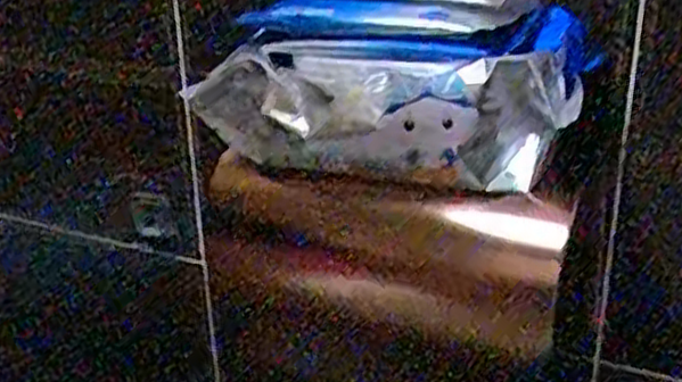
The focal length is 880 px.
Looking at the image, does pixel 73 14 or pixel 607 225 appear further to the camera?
pixel 73 14

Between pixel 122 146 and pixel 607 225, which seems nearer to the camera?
pixel 607 225

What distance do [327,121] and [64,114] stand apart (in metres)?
0.32

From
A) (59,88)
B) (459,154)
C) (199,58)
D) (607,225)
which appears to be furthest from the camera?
(59,88)

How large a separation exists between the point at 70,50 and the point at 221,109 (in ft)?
0.76

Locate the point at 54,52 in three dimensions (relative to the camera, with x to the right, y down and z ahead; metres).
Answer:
(-0.216, -0.104, 0.665)

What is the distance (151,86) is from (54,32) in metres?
0.09

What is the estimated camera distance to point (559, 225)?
415 mm

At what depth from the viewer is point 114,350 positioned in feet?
2.35

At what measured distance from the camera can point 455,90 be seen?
1.337 ft

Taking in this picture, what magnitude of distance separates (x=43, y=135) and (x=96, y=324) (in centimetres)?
15.8

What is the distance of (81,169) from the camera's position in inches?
27.11

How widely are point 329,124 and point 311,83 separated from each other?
3.5cm

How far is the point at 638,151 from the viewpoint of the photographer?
1.555 feet

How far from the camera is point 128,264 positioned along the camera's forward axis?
2.300ft

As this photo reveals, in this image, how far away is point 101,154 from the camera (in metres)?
0.68

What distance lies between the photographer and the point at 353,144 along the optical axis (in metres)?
0.44

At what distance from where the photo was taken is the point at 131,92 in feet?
2.13

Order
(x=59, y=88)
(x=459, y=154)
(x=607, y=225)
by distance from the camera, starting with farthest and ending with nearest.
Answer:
(x=59, y=88) > (x=607, y=225) > (x=459, y=154)

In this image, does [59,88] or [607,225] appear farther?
[59,88]

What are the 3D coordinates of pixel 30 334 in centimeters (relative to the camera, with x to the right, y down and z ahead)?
(-25.1, 11.6, 71.1)

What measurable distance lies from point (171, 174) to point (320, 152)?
238 millimetres

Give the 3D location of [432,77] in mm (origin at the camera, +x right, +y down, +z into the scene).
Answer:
(43, -53, 414)
